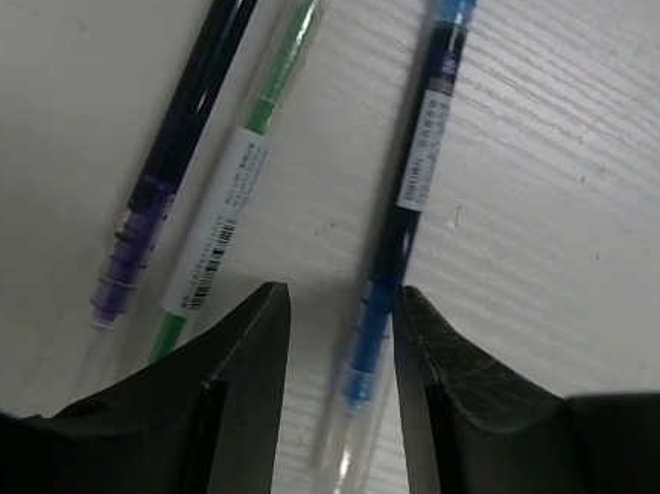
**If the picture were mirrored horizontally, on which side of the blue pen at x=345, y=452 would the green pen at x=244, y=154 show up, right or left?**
right

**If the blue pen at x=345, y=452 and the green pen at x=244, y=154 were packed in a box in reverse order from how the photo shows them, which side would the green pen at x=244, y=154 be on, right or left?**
right

